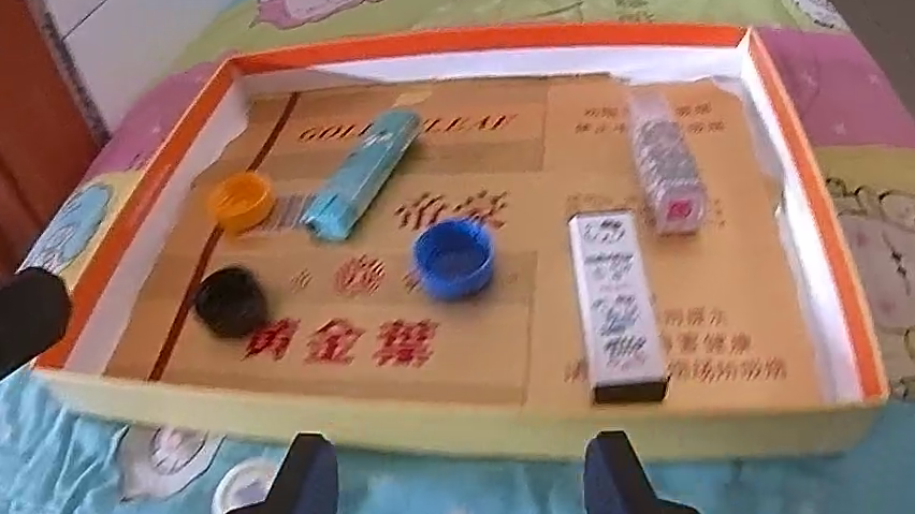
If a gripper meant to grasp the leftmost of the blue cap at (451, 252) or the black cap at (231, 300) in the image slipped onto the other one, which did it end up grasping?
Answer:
the blue cap
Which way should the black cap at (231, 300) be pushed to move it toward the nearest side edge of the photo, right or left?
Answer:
left
